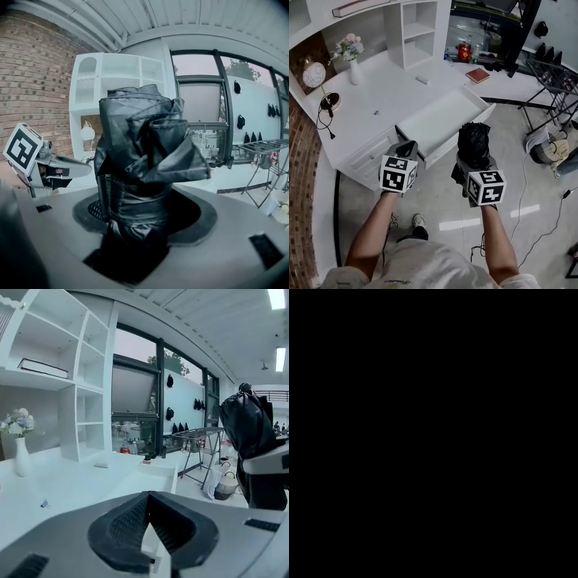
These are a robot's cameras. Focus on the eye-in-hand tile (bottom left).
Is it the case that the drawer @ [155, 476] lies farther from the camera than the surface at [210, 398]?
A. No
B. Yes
A. No
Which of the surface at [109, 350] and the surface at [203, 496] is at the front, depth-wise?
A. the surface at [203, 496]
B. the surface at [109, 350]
B. the surface at [109, 350]
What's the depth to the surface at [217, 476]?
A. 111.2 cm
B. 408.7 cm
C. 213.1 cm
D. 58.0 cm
A. 111.2 cm
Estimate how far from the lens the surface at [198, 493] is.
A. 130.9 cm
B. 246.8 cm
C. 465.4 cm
A. 130.9 cm
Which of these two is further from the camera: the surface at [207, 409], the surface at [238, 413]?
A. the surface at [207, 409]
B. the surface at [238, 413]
A. the surface at [207, 409]
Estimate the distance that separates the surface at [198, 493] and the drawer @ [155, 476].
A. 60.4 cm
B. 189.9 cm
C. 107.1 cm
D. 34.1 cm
C. 107.1 cm
